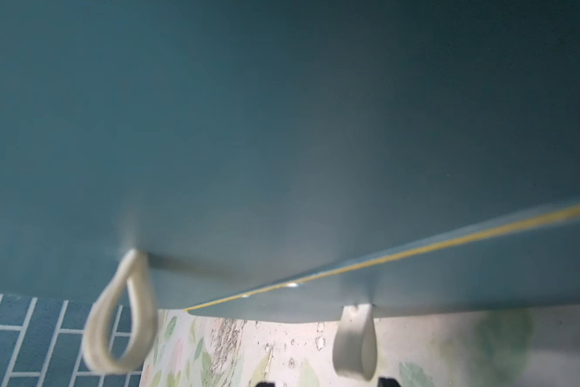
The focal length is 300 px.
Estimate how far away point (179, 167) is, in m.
0.043
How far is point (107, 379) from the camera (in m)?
0.547
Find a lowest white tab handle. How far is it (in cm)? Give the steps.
Position in the image: (353, 352)
Edge pixels: (333, 342), (376, 342)
Size in the image = 376 - 333 = 43 px
True size ≈ 1.6 cm
Depth = focal length × true size / size in the image = 300 × 1.6 / 43 = 11.2 cm
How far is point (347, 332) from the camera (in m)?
0.112
